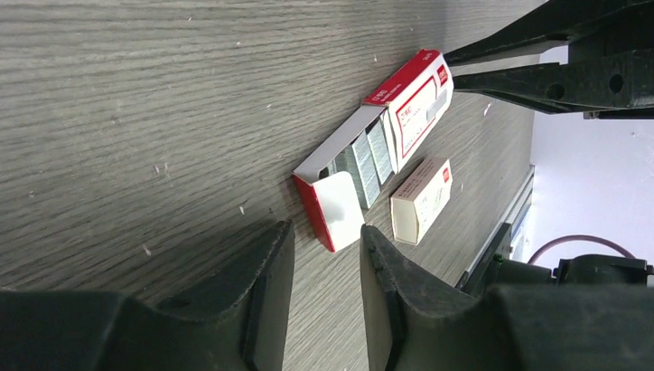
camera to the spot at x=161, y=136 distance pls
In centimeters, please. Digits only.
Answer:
10.5
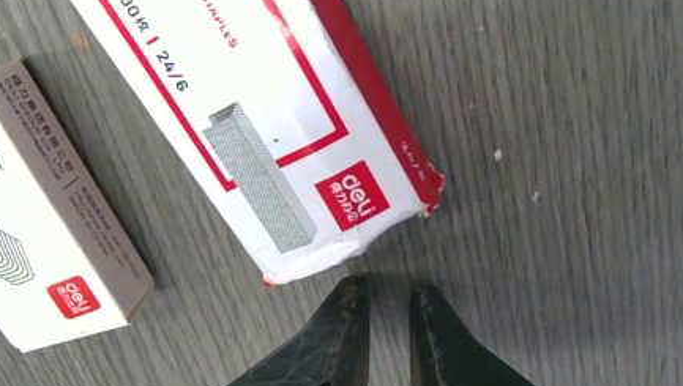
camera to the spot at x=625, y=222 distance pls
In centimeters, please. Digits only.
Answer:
13.2
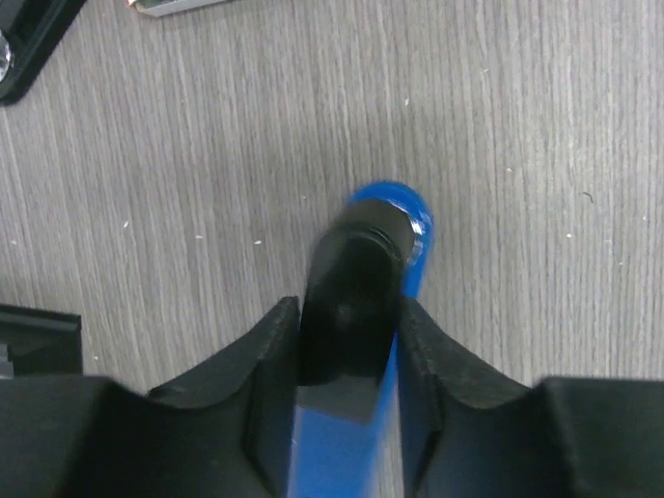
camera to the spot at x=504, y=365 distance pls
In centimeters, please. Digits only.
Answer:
17.4
